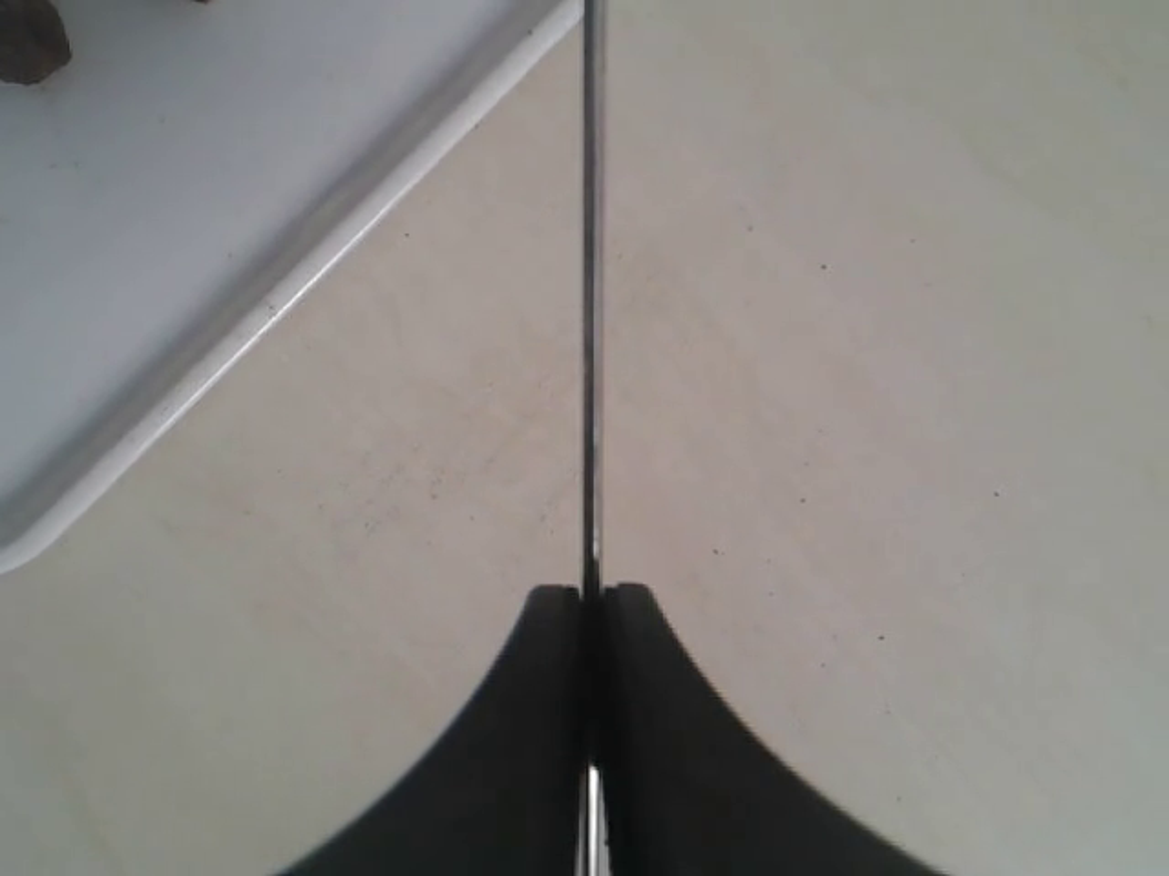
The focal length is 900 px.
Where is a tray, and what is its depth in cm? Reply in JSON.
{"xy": [216, 146], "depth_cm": 24.6}
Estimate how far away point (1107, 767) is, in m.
0.24
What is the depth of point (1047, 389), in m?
0.24
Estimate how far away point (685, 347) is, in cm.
24.5
